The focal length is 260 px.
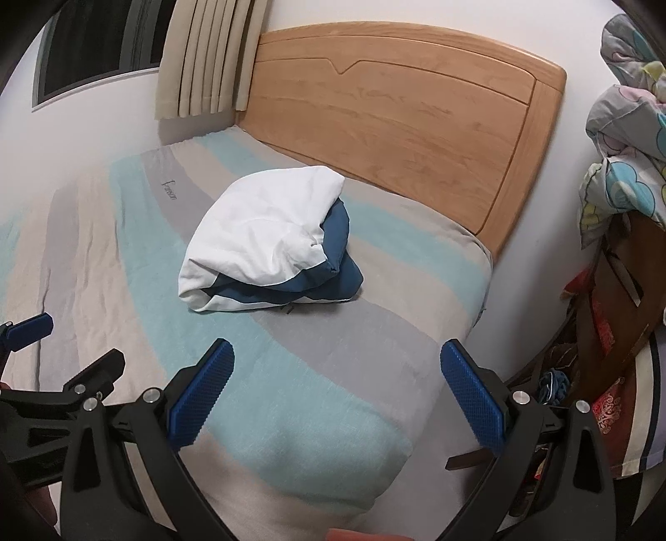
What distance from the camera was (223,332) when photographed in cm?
30.9

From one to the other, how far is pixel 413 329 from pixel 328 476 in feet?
0.77

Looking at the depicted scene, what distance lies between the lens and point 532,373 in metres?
0.61

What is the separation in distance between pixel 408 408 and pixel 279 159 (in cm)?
92.3

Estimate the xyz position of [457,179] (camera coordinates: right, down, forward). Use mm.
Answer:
(308, -243, 588)

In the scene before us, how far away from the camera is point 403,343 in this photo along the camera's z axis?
0.34 metres

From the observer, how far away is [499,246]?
58.3 centimetres

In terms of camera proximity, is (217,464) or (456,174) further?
(456,174)

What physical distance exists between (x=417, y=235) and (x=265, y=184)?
0.35 meters

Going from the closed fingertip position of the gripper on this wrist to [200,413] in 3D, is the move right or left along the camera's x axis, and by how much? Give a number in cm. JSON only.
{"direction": "left", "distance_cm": 5.0}

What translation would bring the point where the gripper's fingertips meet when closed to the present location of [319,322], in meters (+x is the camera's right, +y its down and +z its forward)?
(-0.029, 0.031, 0.217)

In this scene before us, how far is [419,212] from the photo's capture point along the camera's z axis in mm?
647

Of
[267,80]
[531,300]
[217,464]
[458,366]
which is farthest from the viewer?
[267,80]

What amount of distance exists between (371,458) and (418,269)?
343 millimetres

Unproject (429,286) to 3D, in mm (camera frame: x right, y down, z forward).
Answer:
(162, 24, 441)

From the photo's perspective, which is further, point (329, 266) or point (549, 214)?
point (549, 214)

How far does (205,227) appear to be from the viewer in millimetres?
327

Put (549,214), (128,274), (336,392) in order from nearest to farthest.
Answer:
(336,392)
(128,274)
(549,214)

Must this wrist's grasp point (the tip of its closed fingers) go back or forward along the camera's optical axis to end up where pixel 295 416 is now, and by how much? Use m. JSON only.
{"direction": "forward", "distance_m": 0.117}

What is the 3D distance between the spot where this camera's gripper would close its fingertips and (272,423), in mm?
180

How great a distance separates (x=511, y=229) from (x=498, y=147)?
8.42 inches

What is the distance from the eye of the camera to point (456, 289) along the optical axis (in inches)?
17.87

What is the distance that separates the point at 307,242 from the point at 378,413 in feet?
0.70

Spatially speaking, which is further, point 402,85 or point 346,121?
point 346,121

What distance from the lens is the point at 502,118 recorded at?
0.45m

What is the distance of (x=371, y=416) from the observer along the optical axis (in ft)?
0.85

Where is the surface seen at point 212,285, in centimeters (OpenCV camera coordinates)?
(-16.3, 1.6, 30.2)
